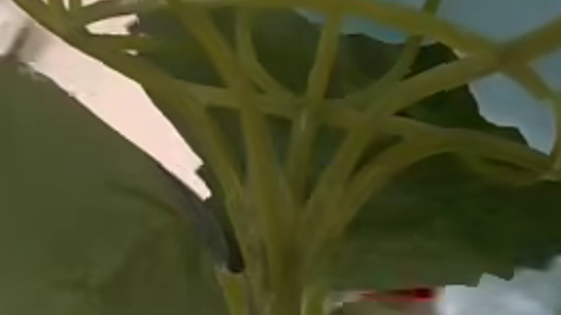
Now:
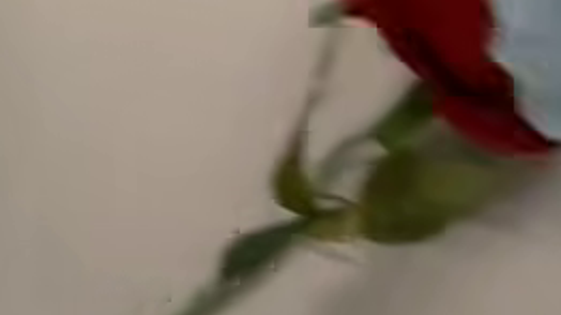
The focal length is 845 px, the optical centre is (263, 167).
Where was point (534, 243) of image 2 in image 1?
out of view
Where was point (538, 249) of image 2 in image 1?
out of view
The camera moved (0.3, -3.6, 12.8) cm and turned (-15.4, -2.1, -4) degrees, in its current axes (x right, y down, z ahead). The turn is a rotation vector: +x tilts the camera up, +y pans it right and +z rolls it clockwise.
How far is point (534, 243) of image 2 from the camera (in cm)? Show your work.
In image 1: out of view, so can't triangulate
Estimated depth ≈ 26.7 cm
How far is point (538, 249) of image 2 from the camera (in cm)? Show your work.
In image 1: out of view, so can't triangulate
Estimated depth ≈ 26.6 cm
